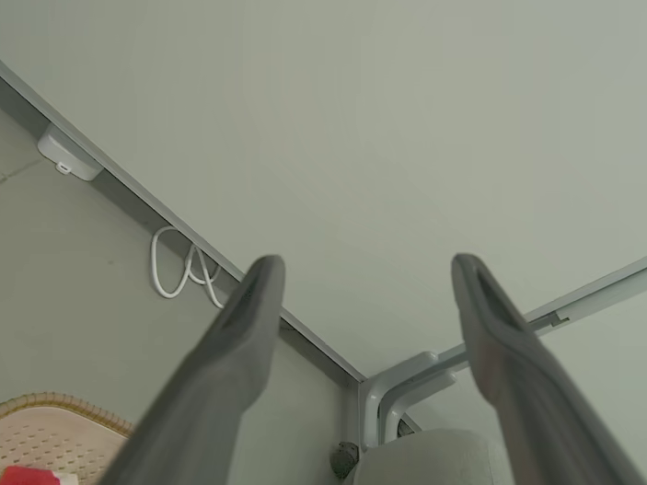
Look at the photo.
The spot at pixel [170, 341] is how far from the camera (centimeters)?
roughly 76.5 centimeters
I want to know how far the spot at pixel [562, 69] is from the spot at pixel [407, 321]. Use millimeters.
roughly 530 millimeters
